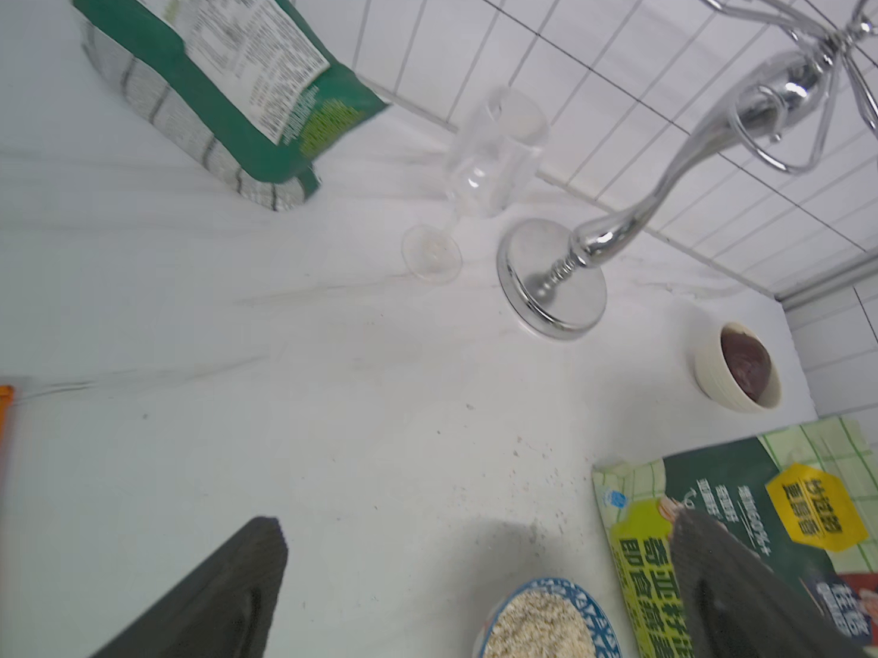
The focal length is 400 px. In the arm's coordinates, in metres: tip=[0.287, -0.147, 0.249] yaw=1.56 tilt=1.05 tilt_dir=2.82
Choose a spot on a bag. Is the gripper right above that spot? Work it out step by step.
Bag: at (201, 44)
Spot straight below the gripper: (304, 538)
Gap right in the image ≈ -0.136 m
Gap up in the image ≈ 0.291 m
Image right, in the arm's axes = (cos(yaw), sin(yaw)) = (cos(1.56), sin(1.56)) = (0.011, 1.000)
Image up, in the arm's axes = (-sin(yaw), cos(yaw)) = (-1.000, 0.011)
Move = gap right × image right + gap up × image up = -0.136 × (0.011, 1.000) + 0.291 × (-1.000, 0.011) = (-0.292, -0.133) m
New position = tip + move = (0.287, -0.147) + (-0.292, -0.133) = (-0.005, -0.280) m
Length of the move = √((-0.292)² + (-0.133)²) = 0.321 m
Lined up (within 0.02 m)? 0.321 ≥ 0.02, so no
